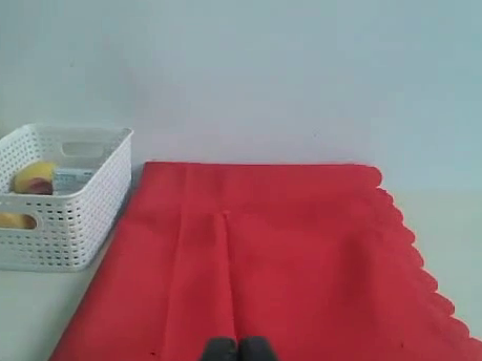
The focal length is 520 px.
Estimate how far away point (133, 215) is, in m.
0.597
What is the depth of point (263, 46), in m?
0.612
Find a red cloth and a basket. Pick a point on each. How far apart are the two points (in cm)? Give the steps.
Red cloth: pixel (269, 272), depth ≈ 50.4 cm
Basket: pixel (42, 205), depth ≈ 48.5 cm
Offset across the image ≈ 22.2 cm
Depth offset = 50.4 - 48.5 = 1.9 cm
Distance = sqrt(offset across the image^2 + depth offset^2) = sqrt(22.2^2 + 1.9^2) = 22.3 cm
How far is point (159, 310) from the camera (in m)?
0.445
